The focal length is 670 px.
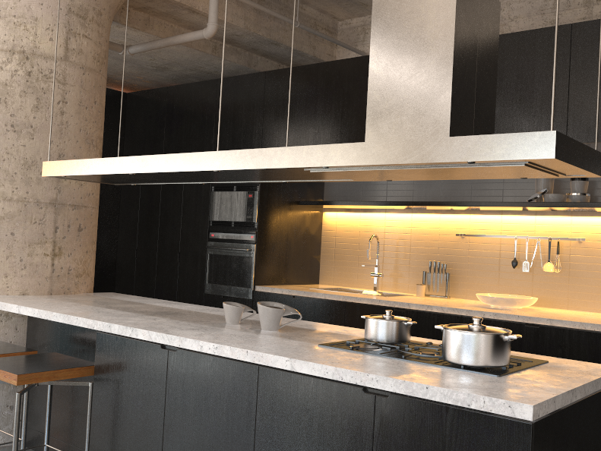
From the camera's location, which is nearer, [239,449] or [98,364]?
[239,449]

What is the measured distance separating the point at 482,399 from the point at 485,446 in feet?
0.46

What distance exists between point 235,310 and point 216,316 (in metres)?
0.35

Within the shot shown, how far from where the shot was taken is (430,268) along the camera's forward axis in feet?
20.4

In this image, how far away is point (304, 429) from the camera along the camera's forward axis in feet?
8.08

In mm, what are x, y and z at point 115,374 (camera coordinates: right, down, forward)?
(-868, 703, 3204)

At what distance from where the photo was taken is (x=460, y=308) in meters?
5.10

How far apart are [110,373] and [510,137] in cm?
213

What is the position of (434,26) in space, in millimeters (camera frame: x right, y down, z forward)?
(509, -755, 2535)

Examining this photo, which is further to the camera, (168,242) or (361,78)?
(168,242)

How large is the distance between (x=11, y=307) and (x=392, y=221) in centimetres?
383

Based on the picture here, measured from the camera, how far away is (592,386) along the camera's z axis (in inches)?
93.1

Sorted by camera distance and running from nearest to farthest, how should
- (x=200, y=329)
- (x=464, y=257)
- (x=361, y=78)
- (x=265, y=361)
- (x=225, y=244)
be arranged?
(x=265, y=361) < (x=200, y=329) < (x=361, y=78) < (x=464, y=257) < (x=225, y=244)

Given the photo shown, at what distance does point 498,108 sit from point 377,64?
2.55 meters

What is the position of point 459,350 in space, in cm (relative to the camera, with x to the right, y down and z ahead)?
(58, 46, 245)

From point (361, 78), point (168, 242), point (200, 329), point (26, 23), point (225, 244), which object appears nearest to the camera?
point (200, 329)

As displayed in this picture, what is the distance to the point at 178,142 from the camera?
7276 millimetres

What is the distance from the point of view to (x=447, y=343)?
2505 millimetres

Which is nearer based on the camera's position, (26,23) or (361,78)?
(26,23)

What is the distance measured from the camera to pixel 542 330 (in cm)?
465

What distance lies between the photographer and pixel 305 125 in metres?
6.15

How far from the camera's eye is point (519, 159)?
222cm

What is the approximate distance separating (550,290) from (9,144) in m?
4.30
